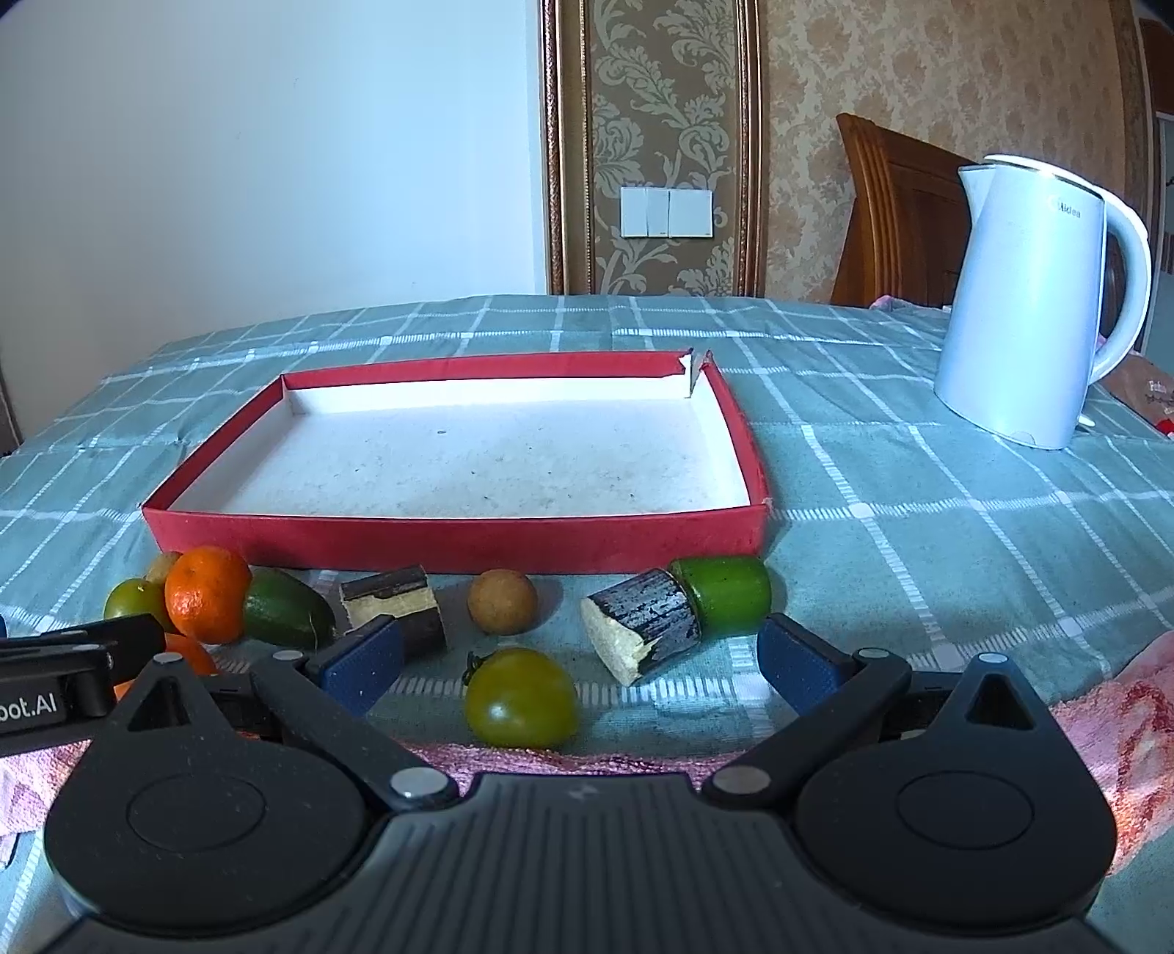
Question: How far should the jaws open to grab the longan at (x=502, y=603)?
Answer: Around 3 cm.

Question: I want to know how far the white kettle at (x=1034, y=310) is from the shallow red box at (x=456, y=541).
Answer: Around 44 cm.

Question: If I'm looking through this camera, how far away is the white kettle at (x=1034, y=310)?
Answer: Around 30 cm.

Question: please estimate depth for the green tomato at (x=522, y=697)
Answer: Around 15 cm.

